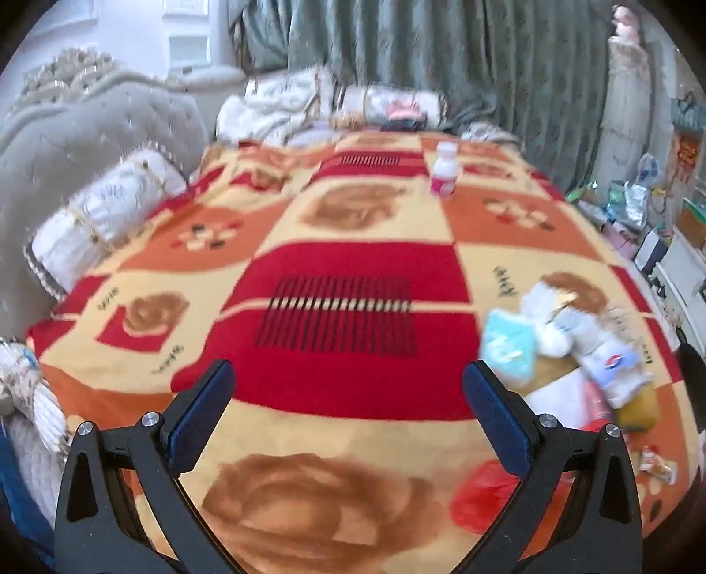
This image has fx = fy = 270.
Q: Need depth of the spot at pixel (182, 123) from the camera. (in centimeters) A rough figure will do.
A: about 101 cm
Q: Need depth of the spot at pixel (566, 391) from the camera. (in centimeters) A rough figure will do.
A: about 18 cm
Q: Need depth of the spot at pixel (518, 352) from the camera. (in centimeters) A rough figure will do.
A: about 22 cm
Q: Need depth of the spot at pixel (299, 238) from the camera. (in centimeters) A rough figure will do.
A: about 42 cm
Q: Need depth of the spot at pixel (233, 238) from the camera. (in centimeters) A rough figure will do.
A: about 53 cm
